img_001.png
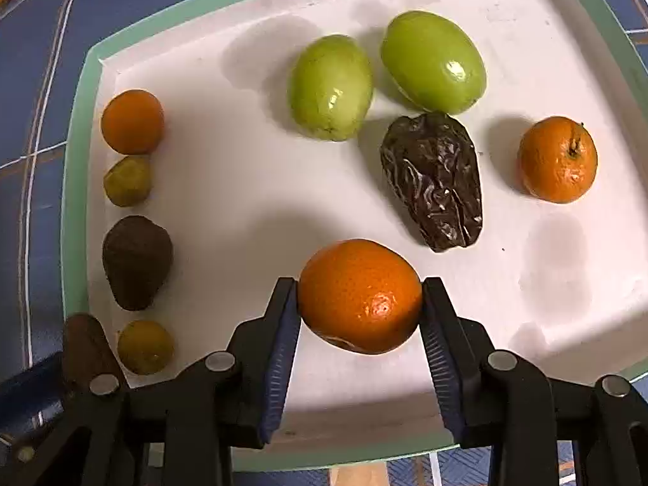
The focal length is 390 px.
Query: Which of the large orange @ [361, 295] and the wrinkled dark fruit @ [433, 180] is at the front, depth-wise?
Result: Comparing the large orange @ [361, 295] with the wrinkled dark fruit @ [433, 180], the nearer to the camera is the large orange.
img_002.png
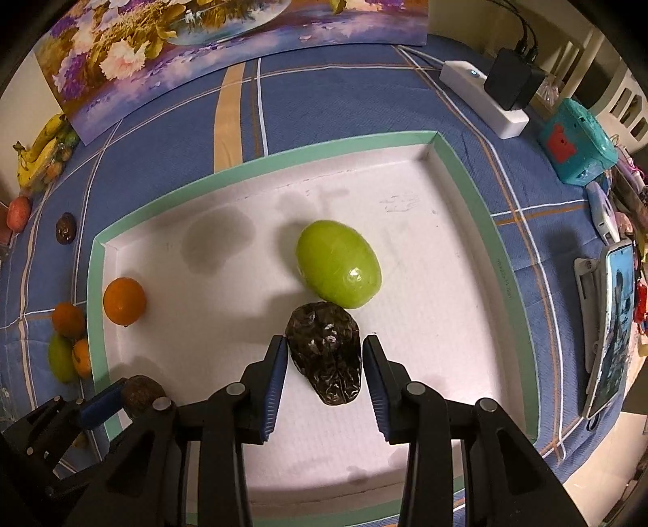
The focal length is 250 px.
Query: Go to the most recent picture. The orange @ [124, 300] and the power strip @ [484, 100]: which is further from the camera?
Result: Of the two, the orange @ [124, 300] and the power strip @ [484, 100], the farther is the power strip.
